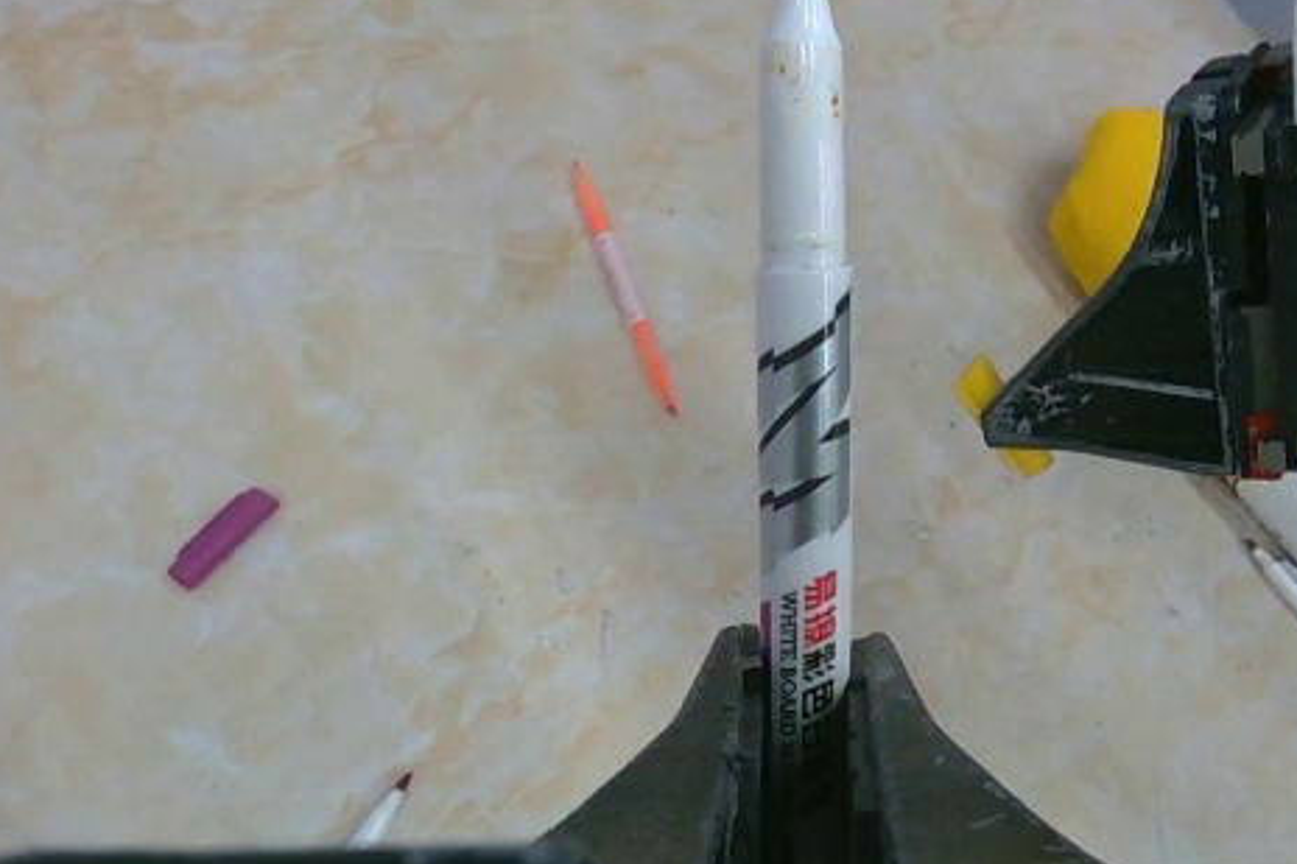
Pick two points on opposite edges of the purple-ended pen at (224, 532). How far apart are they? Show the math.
Physical size ≈ 4.2 cm
Edge pixels: (176, 581), (265, 492)
Apparent size = sqrt((265 - 176)^2 + (581 - 492)^2) = 126 px
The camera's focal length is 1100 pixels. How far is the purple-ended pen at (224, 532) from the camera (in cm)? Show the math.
Depth = focal length * physical size / apparent size = 1100 * 4.2 / 126 = 36.7 cm
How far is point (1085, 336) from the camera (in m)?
0.307
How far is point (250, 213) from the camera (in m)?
0.447
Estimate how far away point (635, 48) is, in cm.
55.4
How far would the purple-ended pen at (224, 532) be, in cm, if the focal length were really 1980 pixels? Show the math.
Depth = focal length * physical size / apparent size = 1980 * 4.2 / 126 = 66.0 cm
